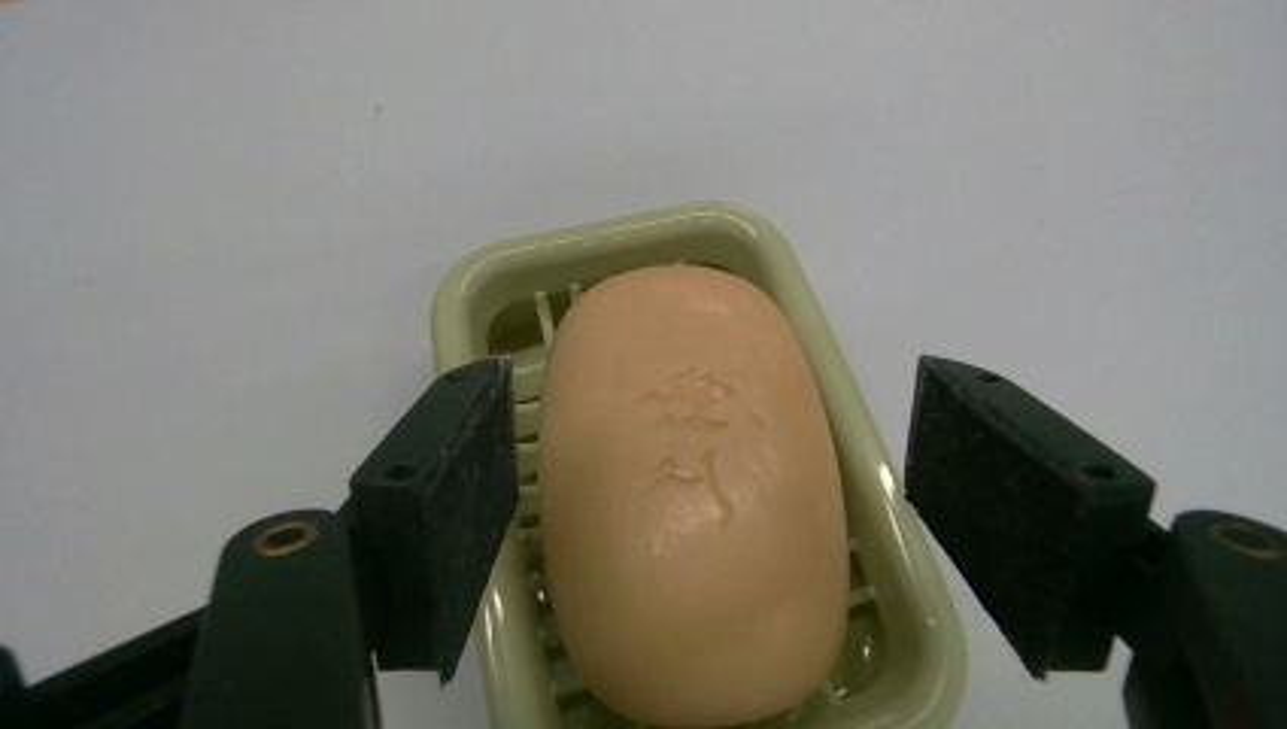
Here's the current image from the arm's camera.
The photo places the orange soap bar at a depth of 4.2in.
